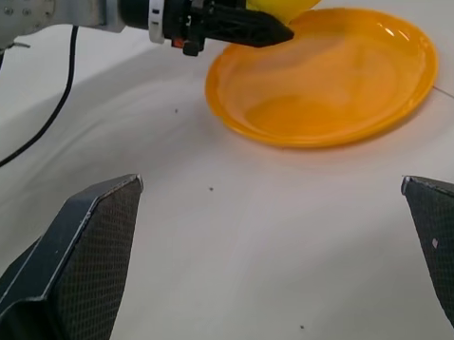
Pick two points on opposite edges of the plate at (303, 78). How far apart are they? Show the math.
True span ≈ 18.5 cm
Edge pixels: (206, 78), (436, 78)
Apparent span = 436 - 206 = 230 px
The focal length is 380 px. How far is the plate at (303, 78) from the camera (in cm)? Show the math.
Depth = focal length × true span / apparent span = 380 × 18.5 / 230 = 30.6 cm
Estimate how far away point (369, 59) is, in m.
0.329
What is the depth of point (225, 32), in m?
0.297
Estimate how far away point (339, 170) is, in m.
0.263
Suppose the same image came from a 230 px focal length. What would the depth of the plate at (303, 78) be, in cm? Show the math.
Depth = focal length × true span / apparent span = 230 × 18.5 / 230 = 18.5 cm
